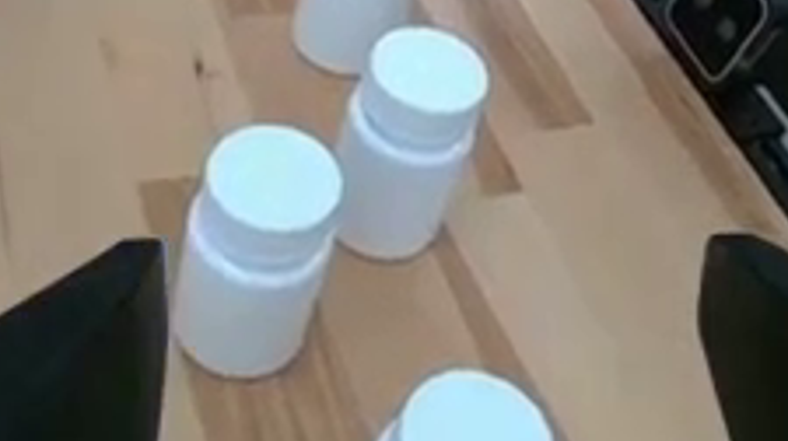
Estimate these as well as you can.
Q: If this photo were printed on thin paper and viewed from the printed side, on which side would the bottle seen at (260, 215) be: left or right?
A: left
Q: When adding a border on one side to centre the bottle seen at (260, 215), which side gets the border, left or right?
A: left
